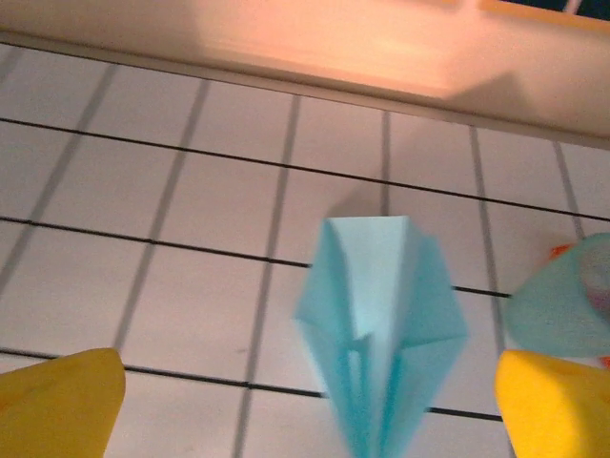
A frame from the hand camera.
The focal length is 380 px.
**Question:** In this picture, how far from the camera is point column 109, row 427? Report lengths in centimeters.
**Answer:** 8.8 centimeters.

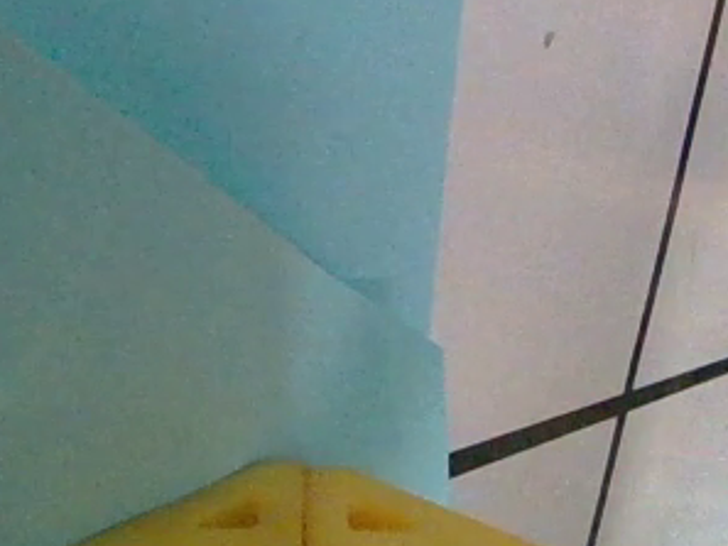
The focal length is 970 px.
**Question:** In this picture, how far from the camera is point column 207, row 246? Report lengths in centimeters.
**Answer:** 7.9 centimeters.

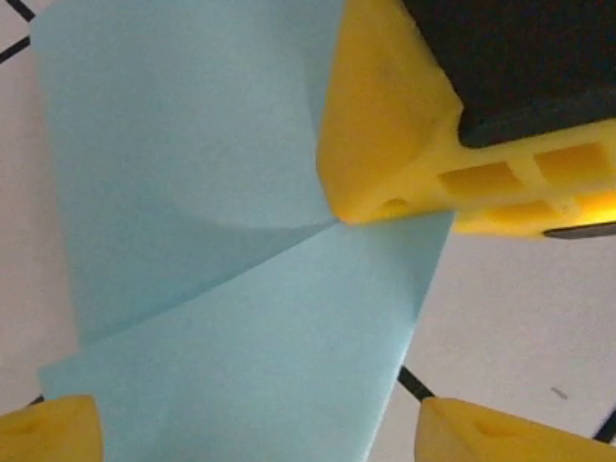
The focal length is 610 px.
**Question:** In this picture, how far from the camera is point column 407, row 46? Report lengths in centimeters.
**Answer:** 7.8 centimeters.

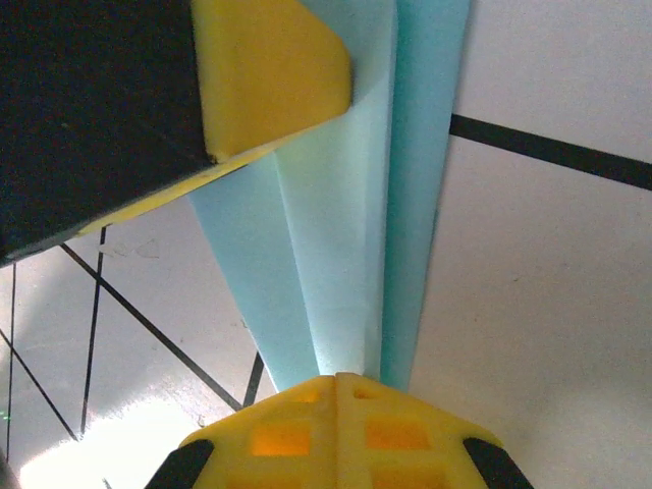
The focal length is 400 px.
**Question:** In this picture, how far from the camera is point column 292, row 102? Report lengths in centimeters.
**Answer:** 7.5 centimeters.

